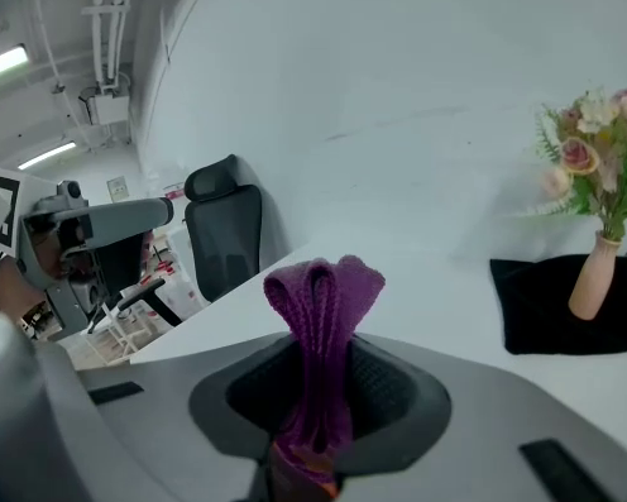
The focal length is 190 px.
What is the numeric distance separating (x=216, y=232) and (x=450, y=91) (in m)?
0.940

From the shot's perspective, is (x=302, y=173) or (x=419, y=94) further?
(x=302, y=173)

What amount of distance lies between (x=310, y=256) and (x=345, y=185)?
0.227 meters

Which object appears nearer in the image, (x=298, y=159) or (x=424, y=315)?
(x=424, y=315)

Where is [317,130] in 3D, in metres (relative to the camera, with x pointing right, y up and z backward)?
(0.008, 0.318, -0.450)

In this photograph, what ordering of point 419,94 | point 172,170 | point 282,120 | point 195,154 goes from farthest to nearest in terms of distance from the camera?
point 172,170
point 195,154
point 282,120
point 419,94

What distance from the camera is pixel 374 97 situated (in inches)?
12.70

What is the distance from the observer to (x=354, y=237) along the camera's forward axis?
1.775 feet

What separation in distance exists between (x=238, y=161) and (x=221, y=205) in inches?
8.08

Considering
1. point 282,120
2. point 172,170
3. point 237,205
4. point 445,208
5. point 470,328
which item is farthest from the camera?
point 172,170

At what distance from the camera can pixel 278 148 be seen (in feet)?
1.859

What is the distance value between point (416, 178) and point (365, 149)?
0.135 m

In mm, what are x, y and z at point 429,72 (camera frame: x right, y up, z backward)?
(212, 332, -232)

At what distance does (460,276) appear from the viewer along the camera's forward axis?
31.7 cm

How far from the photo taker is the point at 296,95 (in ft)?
1.422

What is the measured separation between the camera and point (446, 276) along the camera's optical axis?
33.2 cm

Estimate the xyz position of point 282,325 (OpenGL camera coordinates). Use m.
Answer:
(-0.056, -0.134, -0.332)

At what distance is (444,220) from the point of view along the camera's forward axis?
1.168 ft

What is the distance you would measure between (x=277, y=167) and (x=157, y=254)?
162.73 inches

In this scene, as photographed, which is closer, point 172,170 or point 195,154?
point 195,154

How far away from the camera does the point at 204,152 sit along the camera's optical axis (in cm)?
92.8

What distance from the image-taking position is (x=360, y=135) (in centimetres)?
38.7

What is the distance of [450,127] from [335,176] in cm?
29.8
